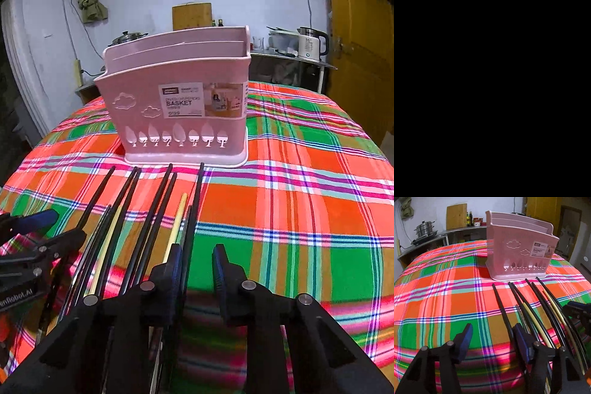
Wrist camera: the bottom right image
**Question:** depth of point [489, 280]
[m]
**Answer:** 0.186 meters

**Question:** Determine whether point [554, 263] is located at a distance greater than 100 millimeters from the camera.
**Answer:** yes

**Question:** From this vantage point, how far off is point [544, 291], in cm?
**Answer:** 16.9 centimeters

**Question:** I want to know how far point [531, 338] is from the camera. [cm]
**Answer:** 7.9 centimeters

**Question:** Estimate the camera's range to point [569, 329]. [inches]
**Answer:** 4.3 inches

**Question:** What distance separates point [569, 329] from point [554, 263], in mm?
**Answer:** 253 millimeters

